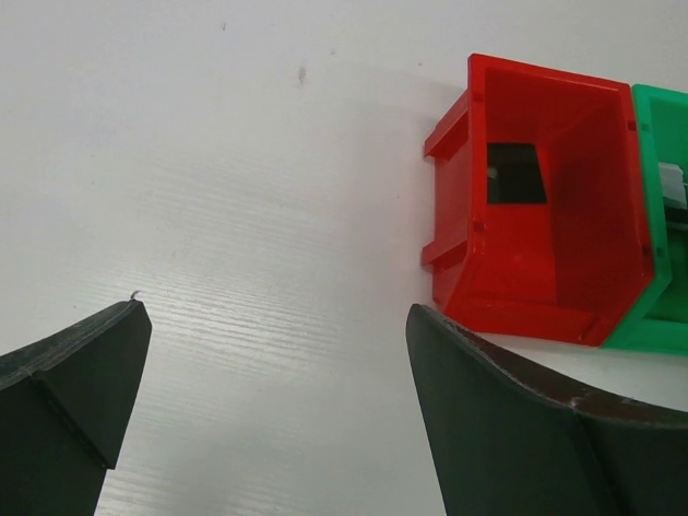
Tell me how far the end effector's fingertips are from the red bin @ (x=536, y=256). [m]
~0.29 meters.
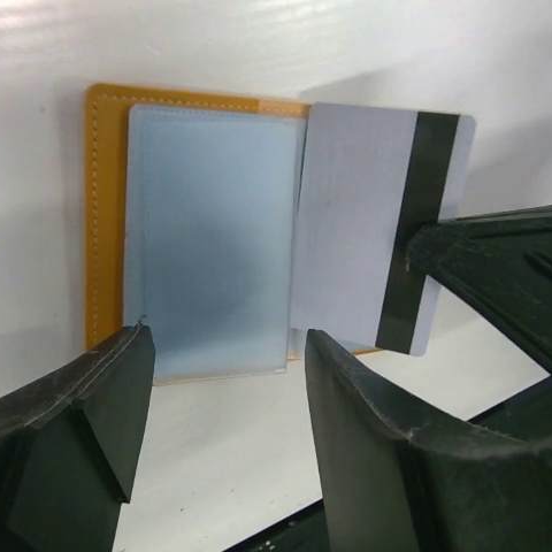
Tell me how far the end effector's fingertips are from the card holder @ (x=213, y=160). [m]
~0.06 meters.
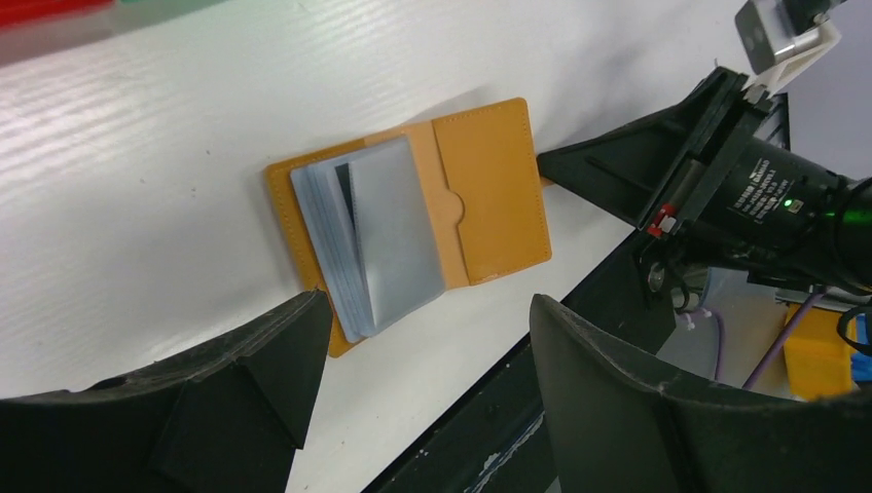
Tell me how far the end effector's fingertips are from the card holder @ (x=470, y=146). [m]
~0.14 meters.
